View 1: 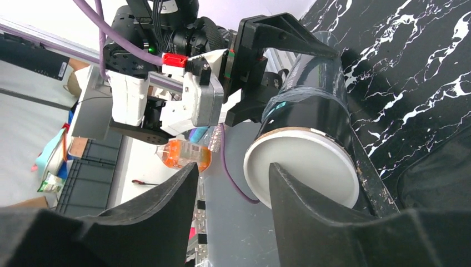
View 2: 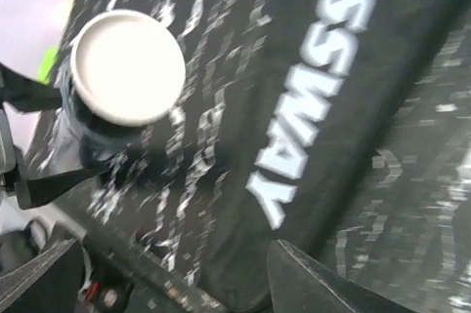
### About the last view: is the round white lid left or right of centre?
Left.

